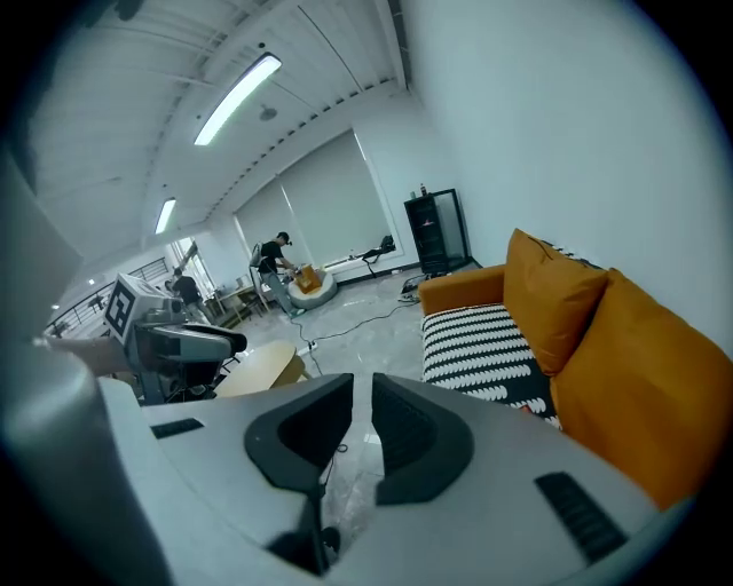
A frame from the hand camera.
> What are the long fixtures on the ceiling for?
Lighting the room
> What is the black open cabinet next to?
The black cabinet stands against the white wall, near the window with the blind.
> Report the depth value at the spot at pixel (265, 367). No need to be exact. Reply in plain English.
About 3 feet from the camera.
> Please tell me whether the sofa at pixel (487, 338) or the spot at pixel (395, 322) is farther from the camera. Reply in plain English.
The spot at pixel (395, 322).
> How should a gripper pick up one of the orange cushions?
Pinch a corner or edge of the soft fabric firmly and lift it slowly so it doesn't slip.
